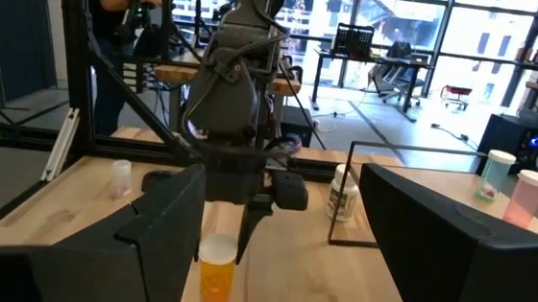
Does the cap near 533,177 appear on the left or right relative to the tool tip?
right
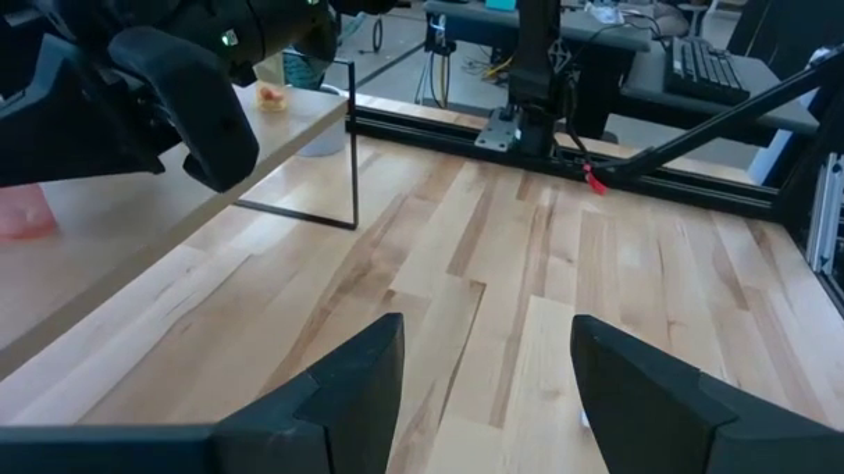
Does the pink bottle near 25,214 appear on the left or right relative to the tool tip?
left
